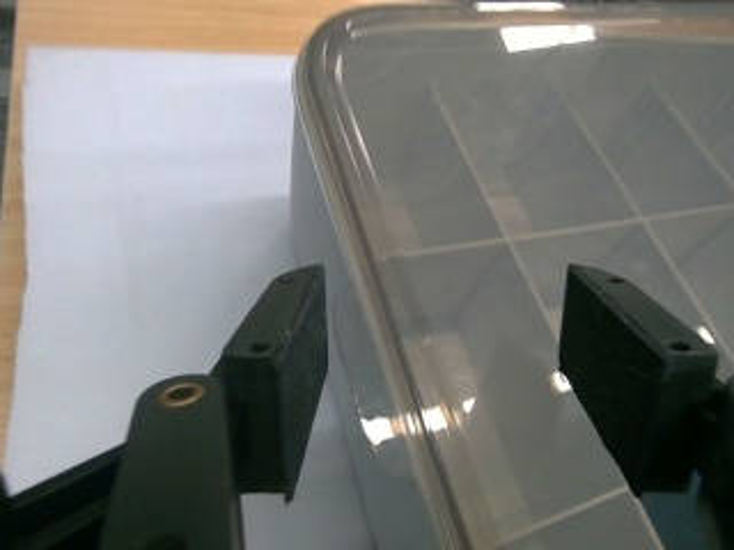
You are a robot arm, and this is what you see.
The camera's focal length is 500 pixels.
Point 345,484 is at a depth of 165mm.
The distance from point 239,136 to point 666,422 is 215mm.
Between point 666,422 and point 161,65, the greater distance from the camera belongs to point 161,65.
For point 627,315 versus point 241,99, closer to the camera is point 627,315.
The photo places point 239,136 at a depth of 237mm.
